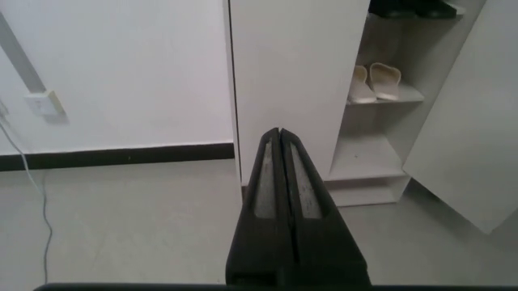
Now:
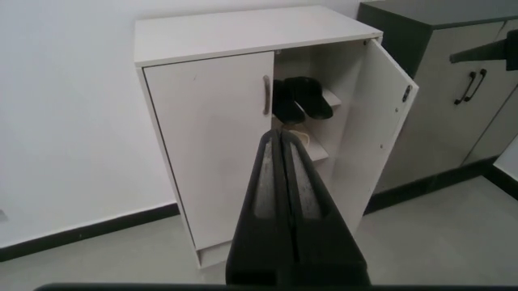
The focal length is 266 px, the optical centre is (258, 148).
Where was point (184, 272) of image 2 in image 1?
[224, 214]
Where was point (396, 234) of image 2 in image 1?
[499, 228]
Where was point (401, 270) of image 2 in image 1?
[505, 273]
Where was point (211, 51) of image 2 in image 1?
out of view
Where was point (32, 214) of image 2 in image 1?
[87, 123]
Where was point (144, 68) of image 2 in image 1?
out of view
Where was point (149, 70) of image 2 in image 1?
out of view
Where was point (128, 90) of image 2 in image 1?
out of view
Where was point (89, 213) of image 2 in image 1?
[138, 135]
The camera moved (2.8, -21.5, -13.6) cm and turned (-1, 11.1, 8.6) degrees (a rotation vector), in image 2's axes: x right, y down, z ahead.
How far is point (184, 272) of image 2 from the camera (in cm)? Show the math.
Match in image 1: (224, 214)
Lens distortion: small
Corrected for the turn = (224, 214) rotated by (1, -11.1, -8.6) degrees = (181, 220)
Shift in y = 220 - 272 = -52 px
Pixels from centre = 220 - 148 = 72 px
Depth = (focal length * move down - pixels from centre * move ahead) / shift = (266 * (-21.5) - 72 * (-13.6)) / (-52) = (-5719 - (-979.2)) / (-52) = -4739.8 / (-52) = 91.2 cm
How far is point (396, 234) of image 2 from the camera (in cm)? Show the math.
Match in image 1: (499, 228)
Lens distortion: small
Corrected for the turn = (499, 228) rotated by (1, -11.1, -8.6) degrees = (425, 184)
Shift in y = 184 - 234 = -50 px
Pixels from centre = 184 - 148 = 36 px
Depth = (focal length * move down - pixels from centre * move ahead) / shift = (266 * (-21.5) - 36 * (-13.6)) / (-50) = (-5719 - (-489.6)) / (-50) = -5229.4 / (-50) = 104.6 cm
